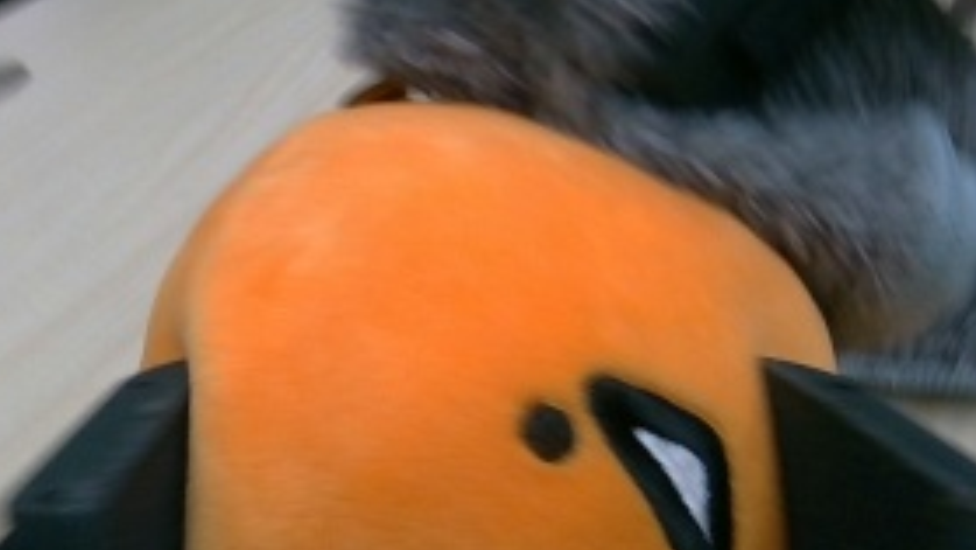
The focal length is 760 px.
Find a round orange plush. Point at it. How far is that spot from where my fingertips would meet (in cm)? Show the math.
Where the fingertips would meet: at (477, 404), depth ≈ 11.4 cm
Round orange plush: at (446, 285), depth ≈ 8.0 cm
Ahead = object depth - fingertip depth = 8.0 - 11.4 = -3.4 cm
Right of the fingertips ≈ -0.6 cm
Down from the fingertips ≈ -1.5 cm
Distance = √(ahead² + right² + down²) = √((-3.4)² + (-0.6)² + (-1.5)²) = 3.8 cm
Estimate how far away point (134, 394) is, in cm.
8.1
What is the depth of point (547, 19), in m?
0.112
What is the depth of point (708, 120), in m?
0.117
